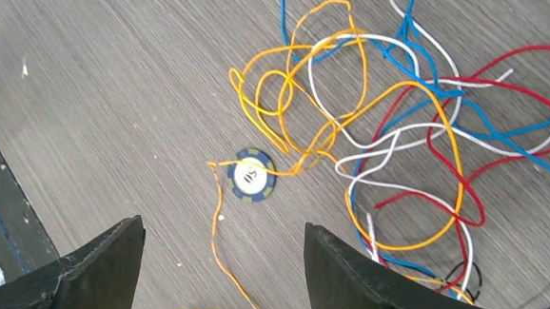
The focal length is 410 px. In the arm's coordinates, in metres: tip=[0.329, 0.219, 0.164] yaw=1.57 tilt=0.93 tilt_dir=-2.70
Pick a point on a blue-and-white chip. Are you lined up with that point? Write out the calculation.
Blue-and-white chip: at (250, 176)
Going straight down, the gripper lands at: (334, 194)
Gap right in the image ≈ -0.063 m
Gap up in the image ≈ 0.011 m
Image right, in the arm's axes = (cos(yaw), sin(yaw)) = (cos(1.57), sin(1.57)) = (0.001, 1.000)
Image up, in the arm's axes = (-sin(yaw), cos(yaw)) = (-1.000, 0.001)
Move = gap right × image right + gap up × image up = -0.063 × (0.001, 1.000) + 0.011 × (-1.000, 0.001) = (-0.011, -0.063) m
Goal = tip + move = (0.329, 0.219) + (-0.011, -0.063) = (0.318, 0.156) m
Length of the move = √((-0.011)² + (-0.063)²) = 0.064 m
Lined up (within 0.02 m)? 0.064 ≥ 0.02, so no
